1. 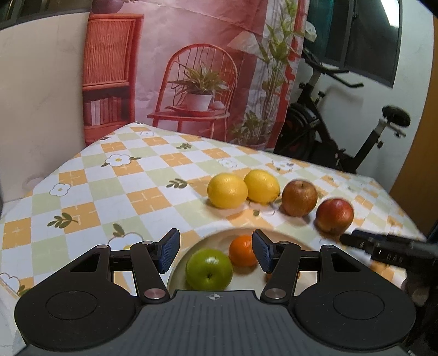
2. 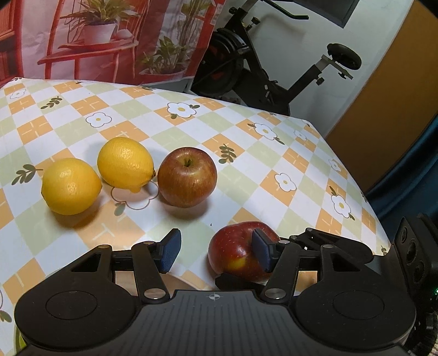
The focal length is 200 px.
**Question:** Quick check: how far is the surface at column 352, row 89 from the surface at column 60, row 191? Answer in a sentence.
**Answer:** Going straight from the surface at column 352, row 89 to the surface at column 60, row 191 covers 146.8 centimeters.

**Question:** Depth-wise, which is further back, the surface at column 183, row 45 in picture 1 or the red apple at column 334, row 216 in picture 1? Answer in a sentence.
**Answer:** For the surface at column 183, row 45 in picture 1 versus the red apple at column 334, row 216 in picture 1, the deeper object is the surface at column 183, row 45 in picture 1.

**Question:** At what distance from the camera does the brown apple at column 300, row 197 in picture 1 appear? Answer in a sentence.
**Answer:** The distance from the camera to the brown apple at column 300, row 197 in picture 1 is 30.4 centimeters.

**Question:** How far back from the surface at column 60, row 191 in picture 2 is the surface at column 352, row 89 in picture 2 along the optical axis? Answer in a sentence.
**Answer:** The camera's distance to the surface at column 352, row 89 in picture 2 is greater than its distance to the surface at column 60, row 191 in picture 2 by 85.2 centimeters.

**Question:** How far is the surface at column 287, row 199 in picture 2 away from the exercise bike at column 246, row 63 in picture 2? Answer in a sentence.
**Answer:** The direct distance between the surface at column 287, row 199 in picture 2 and the exercise bike at column 246, row 63 in picture 2 works out to 115.6 centimeters.

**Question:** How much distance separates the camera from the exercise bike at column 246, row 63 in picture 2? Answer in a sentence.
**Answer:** From where the picture was taken, the exercise bike at column 246, row 63 in picture 2 is about 113.4 centimeters away.

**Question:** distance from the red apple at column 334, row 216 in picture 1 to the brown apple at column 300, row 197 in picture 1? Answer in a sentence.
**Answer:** The estimated distance from the brown apple at column 300, row 197 in picture 1 to the red apple at column 334, row 216 in picture 1 is 6.6 centimeters.

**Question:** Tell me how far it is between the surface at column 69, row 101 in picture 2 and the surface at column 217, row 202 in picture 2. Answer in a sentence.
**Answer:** The estimated distance from the surface at column 217, row 202 in picture 2 to the surface at column 69, row 101 in picture 2 is 31.4 centimeters.

